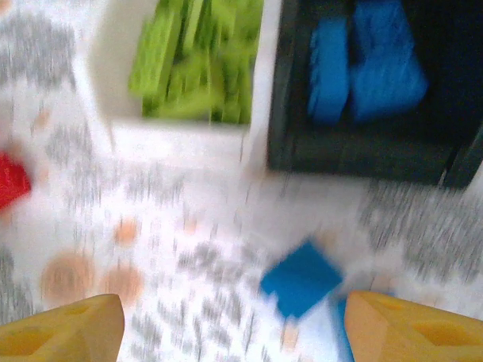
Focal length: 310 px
Which way, left or right, should the lime green legos at pixel column 189, row 63 be dragged across the image to reach the binned blue legos at pixel column 364, row 67? Answer: right
Based on this camera view, which vertical direction (up or down) moves the gripper toward the lime green legos at pixel column 189, row 63? Answer: up
To reach the binned blue legos at pixel column 364, row 67, does the gripper need to move down or up in the image? Answer: up
If we drive the gripper forward 85 mm, do the fingertips stop short of the point where they'd be even with the binned blue legos at pixel column 364, row 67? Answer: yes
